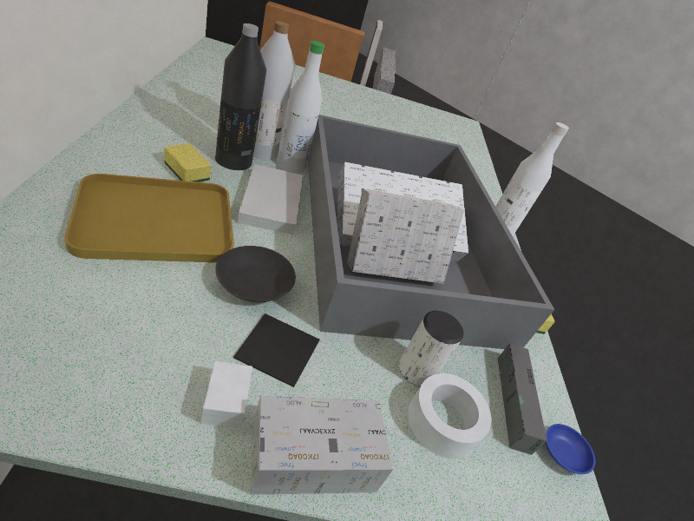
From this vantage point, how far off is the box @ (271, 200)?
0.999 meters
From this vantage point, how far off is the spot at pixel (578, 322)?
2.162 meters
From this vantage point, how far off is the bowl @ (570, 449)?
0.751 meters
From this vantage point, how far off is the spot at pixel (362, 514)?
0.593 meters
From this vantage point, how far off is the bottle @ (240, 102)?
0.989 meters
